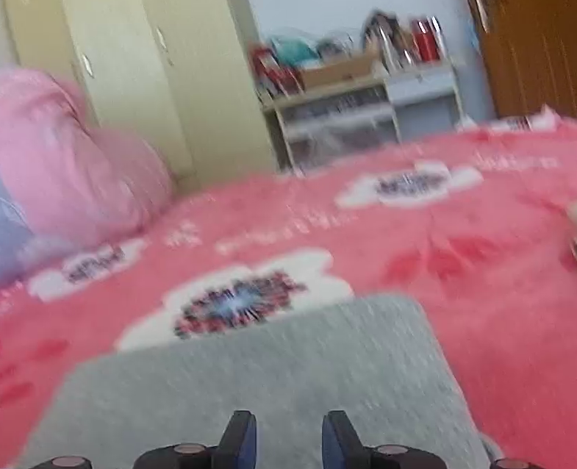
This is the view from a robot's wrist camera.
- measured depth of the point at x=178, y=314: 572 mm
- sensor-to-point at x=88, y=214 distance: 1067 mm
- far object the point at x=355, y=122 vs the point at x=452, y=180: The point at x=355, y=122
